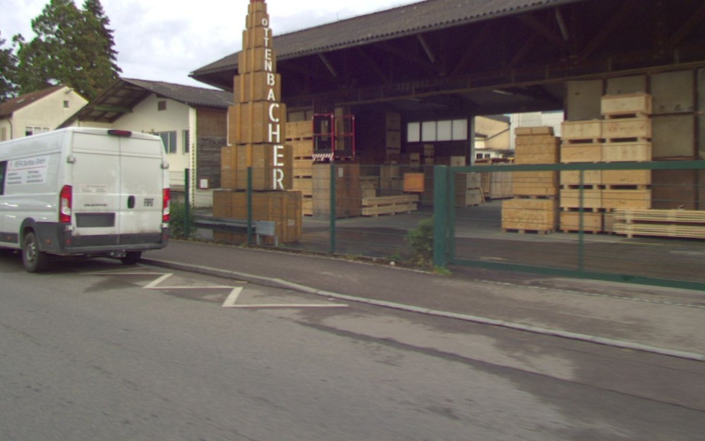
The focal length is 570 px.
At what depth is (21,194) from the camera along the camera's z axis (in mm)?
10313

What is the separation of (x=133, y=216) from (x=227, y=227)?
353 centimetres

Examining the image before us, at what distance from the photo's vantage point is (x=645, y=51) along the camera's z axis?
569 inches

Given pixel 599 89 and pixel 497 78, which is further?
pixel 497 78

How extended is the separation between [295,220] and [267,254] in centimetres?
253

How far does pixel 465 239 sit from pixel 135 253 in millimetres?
6482

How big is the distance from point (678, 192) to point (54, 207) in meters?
14.0

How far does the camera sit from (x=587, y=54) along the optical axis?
15349mm

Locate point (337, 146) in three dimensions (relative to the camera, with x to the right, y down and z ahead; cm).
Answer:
(-54, -254, 2005)

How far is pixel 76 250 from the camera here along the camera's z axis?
373 inches

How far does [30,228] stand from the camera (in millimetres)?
10467

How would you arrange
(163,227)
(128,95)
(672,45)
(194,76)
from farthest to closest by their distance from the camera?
(128,95)
(194,76)
(672,45)
(163,227)

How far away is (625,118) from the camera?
1420 centimetres

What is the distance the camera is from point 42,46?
62837mm

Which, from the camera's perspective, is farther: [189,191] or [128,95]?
[128,95]

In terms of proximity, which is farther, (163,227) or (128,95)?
(128,95)

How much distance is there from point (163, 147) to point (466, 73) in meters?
10.7

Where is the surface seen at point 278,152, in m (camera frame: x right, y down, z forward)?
(-1.76, -1.58, 13.29)

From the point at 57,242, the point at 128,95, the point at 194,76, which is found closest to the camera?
the point at 57,242

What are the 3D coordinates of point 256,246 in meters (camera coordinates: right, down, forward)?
(-2.06, 0.55, 12.22)

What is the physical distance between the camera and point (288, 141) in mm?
13557

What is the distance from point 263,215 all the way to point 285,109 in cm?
267

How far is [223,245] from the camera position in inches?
499
